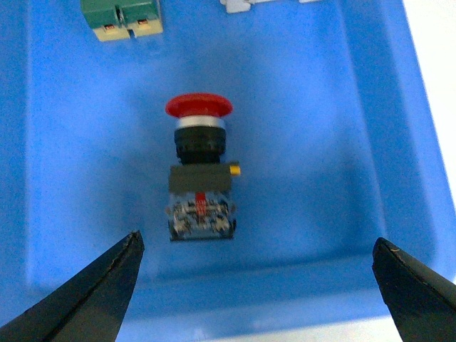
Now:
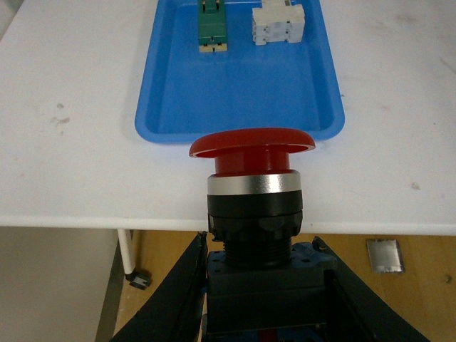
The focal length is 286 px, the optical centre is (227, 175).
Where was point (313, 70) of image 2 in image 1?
[365, 79]
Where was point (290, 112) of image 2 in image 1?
[320, 194]
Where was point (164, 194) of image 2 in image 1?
out of view
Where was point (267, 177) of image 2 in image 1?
moved
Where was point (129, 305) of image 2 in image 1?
hidden
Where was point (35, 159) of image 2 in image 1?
out of view
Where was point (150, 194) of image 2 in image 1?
out of view
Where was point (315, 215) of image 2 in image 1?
out of view
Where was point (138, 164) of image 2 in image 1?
out of view
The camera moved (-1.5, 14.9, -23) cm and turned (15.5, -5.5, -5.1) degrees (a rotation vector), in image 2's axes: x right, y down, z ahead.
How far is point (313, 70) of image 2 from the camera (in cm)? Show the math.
Same point in image 1: (365, 79)
Lens distortion: small
Corrected for the turn = (365, 79) rotated by (-15.5, 5.5, 5.1) degrees = (398, 171)
Disparity in y = 171 - 70 = 101 px
Pixels from centre = 171 - 175 = -4 px
Depth = (focal length * move down - pixels from centre * move ahead) / disparity = (286 * 14.9 - (-4) * (-23)) / 101 = (4261.4 - 92) / 101 = 4169.4 / 101 = 41.3 cm
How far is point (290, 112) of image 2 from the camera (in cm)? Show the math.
Same point in image 1: (320, 194)
Lens distortion: small
Corrected for the turn = (320, 194) rotated by (-15.5, 5.5, 5.1) degrees = (353, 288)
Disparity in y = 288 - 112 = 176 px
Pixels from centre = 288 - 175 = 113 px
Depth = (focal length * move down - pixels from centre * move ahead) / disparity = (286 * 14.9 - 113 * (-23)) / 176 = (4261.4 - (-2599)) / 176 = 6860.4 / 176 = 39.0 cm
